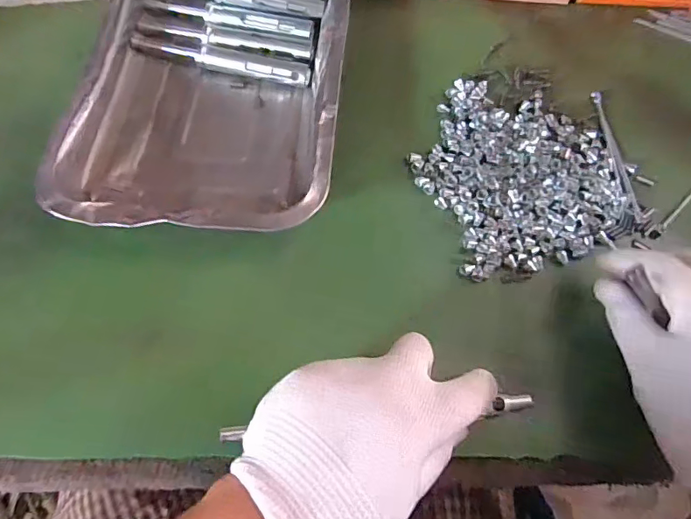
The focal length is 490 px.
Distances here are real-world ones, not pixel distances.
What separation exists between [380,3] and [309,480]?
1.195 ft

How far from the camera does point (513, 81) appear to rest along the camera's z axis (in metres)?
0.37

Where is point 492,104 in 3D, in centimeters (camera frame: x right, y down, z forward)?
(11.3, -11.9, 36.1)

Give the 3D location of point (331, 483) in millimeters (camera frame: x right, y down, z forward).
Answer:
(-6, 93, 214)

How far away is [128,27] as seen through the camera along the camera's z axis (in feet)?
1.23

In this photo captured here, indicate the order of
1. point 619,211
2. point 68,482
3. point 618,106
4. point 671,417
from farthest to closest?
1. point 618,106
2. point 619,211
3. point 68,482
4. point 671,417

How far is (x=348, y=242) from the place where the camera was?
0.33 meters

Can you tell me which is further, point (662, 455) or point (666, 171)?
point (666, 171)

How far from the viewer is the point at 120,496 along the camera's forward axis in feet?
1.31

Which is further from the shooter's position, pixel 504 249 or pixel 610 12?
pixel 610 12

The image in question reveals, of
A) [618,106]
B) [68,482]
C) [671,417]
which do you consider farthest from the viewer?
[618,106]

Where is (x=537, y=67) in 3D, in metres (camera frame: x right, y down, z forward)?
(0.155, -0.154, 0.375)

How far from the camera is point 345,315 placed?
0.32m

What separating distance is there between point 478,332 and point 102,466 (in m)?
0.24

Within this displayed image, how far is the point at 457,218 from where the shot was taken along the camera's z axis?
33.6cm

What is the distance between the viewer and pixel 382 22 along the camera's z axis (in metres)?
0.39

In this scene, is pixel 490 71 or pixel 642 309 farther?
pixel 490 71

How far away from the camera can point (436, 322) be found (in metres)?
0.32

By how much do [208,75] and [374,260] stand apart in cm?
19.9

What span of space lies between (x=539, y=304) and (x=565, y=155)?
0.12 metres

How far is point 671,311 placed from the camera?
10.07 inches

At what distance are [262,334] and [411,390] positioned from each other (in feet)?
0.39

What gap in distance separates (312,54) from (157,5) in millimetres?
139
